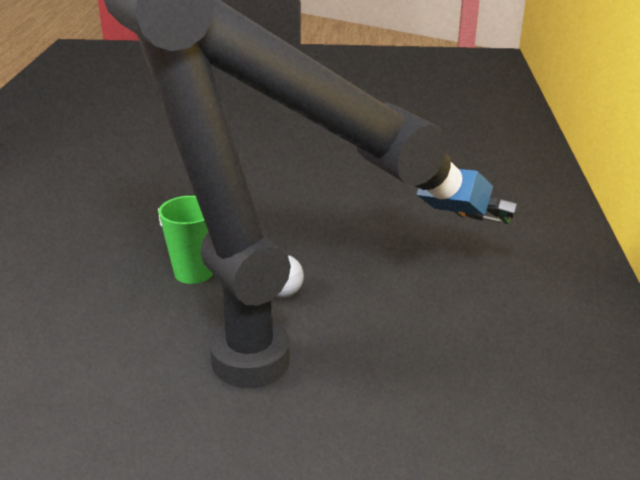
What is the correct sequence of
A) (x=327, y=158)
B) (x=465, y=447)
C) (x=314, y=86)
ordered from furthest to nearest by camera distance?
(x=327, y=158) > (x=465, y=447) > (x=314, y=86)

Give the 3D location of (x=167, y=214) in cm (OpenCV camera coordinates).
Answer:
(-19.6, -3.3, 100.5)

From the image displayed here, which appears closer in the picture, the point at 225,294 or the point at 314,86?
the point at 314,86

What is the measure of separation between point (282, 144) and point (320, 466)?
748 millimetres

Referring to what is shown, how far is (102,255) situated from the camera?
1.073m

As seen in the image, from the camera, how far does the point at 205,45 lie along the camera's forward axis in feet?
2.128

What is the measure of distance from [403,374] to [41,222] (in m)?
0.603

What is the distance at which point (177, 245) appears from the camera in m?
0.980

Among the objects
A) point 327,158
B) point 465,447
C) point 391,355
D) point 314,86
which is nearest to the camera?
point 314,86

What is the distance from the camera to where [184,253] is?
985 millimetres

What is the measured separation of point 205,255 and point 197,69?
0.222 m

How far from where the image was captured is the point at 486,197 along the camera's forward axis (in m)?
0.923

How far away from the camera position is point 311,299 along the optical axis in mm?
986

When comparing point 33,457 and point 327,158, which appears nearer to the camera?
point 33,457

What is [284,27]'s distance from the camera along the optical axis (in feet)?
8.084

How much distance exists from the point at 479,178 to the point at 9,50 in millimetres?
3567

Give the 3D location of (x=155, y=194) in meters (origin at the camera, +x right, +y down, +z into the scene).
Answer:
(-0.258, -0.071, 1.226)

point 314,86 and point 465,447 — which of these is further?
point 465,447

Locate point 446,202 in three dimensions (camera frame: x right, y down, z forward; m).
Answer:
(0.149, -0.044, 0.924)

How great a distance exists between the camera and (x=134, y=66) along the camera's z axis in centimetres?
174.3

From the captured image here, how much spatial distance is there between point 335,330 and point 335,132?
26.9 cm

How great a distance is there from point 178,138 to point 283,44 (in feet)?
0.411

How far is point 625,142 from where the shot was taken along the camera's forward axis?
3.587 feet
